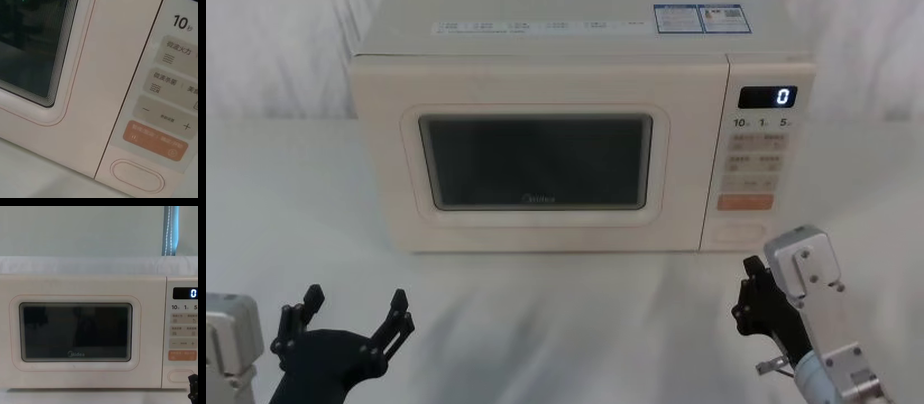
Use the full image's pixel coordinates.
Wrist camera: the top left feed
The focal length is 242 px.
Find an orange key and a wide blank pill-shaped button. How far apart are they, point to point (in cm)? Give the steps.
Orange key: pixel (156, 142), depth ≈ 22.7 cm
Wide blank pill-shaped button: pixel (137, 175), depth ≈ 24.9 cm
Offset across the image ≈ 4.0 cm
Depth offset = 24.9 − 22.7 = 2.2 cm
Straight-line distance = √(offset across the image² + depth offset²) = √(4.0² + 2.2²) = 4.6 cm
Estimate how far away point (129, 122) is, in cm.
22.5
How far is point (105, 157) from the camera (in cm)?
25.0
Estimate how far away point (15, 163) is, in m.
0.26
